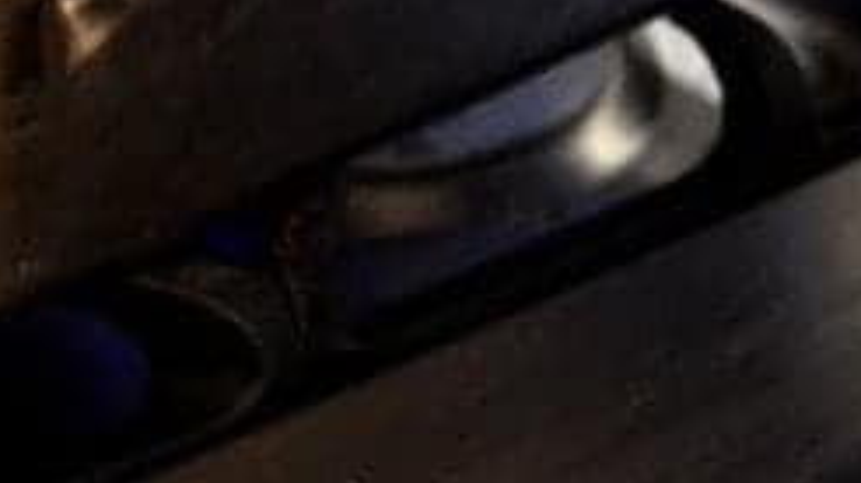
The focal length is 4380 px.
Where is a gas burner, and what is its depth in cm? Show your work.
Position in the image: (516, 169)
Endpoints: (320, 264), (712, 71)
Size in the image = sqrt((712 - 320)**2 + (264 - 71)**2) = 437 px
Physical size ~ 8.7 cm
Depth = focal length * physical size / size in the image = 4380 * 8.7 / 437 = 87.2 cm
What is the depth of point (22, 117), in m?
0.75
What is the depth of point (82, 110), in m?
0.76
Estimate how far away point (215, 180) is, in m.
0.79
